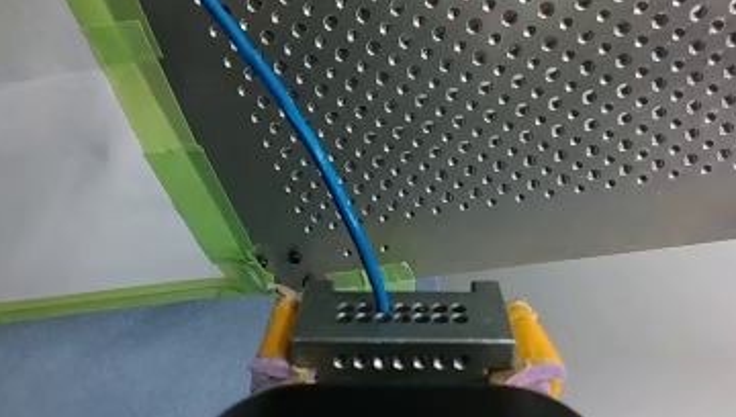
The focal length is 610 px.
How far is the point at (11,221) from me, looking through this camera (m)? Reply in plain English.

The point at (11,221) appears at a camera distance of 0.514 m.

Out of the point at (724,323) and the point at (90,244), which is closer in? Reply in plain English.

Out of the point at (724,323) and the point at (90,244), closest to the camera is the point at (90,244).

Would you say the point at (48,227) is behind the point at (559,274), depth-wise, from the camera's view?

No

